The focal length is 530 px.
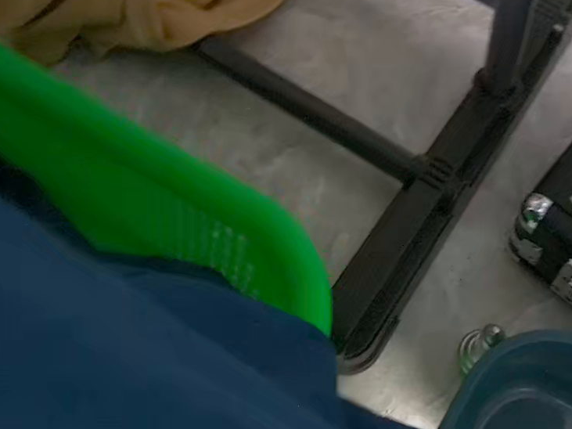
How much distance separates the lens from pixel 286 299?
25.4 centimetres

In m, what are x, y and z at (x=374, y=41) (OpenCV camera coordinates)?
(0.070, -0.124, 0.416)

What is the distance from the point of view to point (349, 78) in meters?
0.41

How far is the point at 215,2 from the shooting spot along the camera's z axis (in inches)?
17.40

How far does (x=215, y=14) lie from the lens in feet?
1.39

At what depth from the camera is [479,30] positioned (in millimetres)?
403

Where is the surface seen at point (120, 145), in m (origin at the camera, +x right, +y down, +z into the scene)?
(-0.072, -0.029, 0.290)

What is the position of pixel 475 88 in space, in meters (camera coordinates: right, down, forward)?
(0.124, -0.080, 0.336)

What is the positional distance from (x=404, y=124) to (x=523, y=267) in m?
0.13

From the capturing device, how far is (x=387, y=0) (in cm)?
43.2

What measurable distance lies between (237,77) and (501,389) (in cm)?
25.9

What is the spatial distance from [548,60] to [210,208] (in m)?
0.25

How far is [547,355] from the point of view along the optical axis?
0.24 metres

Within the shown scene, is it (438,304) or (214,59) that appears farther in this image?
(214,59)

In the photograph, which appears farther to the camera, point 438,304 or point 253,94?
point 253,94

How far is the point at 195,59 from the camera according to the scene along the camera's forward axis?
0.43 m

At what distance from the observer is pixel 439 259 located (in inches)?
13.00

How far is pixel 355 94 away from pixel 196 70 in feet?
0.38

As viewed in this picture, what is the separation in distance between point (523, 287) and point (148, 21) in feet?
0.96

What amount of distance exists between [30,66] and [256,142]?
0.13 m
